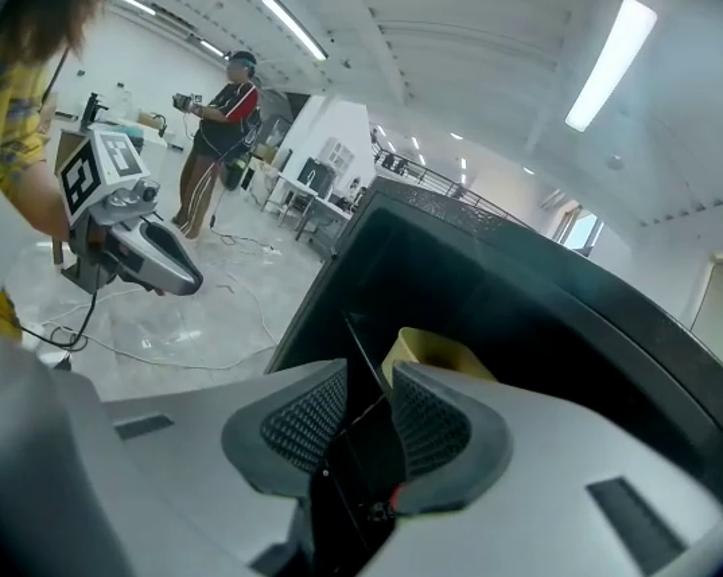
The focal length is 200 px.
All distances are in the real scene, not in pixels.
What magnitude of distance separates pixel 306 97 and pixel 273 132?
101.0cm

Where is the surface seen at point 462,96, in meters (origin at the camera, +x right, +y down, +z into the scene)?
(1.172, -2.205, 1.597)

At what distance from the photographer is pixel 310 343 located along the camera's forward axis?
0.906 ft

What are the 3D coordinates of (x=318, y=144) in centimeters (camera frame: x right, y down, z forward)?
(-83.3, -268.2, 323.1)

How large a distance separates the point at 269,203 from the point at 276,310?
2666 mm

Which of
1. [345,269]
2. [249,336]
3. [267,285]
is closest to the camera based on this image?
[345,269]

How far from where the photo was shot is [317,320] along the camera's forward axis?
26.0cm

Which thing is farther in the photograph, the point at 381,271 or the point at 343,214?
the point at 343,214

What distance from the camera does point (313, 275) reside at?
248.2cm

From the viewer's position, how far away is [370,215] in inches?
8.14

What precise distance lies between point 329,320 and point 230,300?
4.725 ft

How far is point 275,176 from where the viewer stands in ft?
10.619

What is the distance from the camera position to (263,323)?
1400 mm

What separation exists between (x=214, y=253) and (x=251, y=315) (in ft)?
2.662

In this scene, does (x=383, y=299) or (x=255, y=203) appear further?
(x=255, y=203)

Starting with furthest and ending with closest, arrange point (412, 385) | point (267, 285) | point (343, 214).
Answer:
1. point (343, 214)
2. point (267, 285)
3. point (412, 385)

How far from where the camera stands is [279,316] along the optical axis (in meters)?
1.562

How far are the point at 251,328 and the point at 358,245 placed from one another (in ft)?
4.425

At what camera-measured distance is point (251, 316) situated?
1380mm

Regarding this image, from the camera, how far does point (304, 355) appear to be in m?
0.283

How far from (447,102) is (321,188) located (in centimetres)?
243.5

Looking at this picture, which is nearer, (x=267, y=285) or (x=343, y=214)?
(x=267, y=285)

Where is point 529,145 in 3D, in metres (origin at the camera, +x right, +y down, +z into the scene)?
(2.010, -1.649, 1.630)
